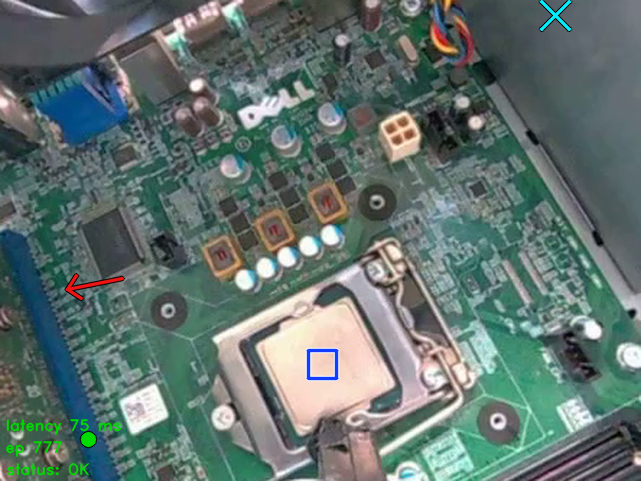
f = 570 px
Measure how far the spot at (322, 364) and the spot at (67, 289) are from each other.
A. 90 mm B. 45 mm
A
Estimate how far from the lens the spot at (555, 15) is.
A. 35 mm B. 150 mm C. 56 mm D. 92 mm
B
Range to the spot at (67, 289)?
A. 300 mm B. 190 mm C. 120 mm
B
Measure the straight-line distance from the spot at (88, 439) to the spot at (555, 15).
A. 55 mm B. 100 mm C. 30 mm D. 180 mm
D
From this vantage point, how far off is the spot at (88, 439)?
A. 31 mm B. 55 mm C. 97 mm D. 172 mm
D
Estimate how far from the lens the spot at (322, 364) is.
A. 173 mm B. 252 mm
A
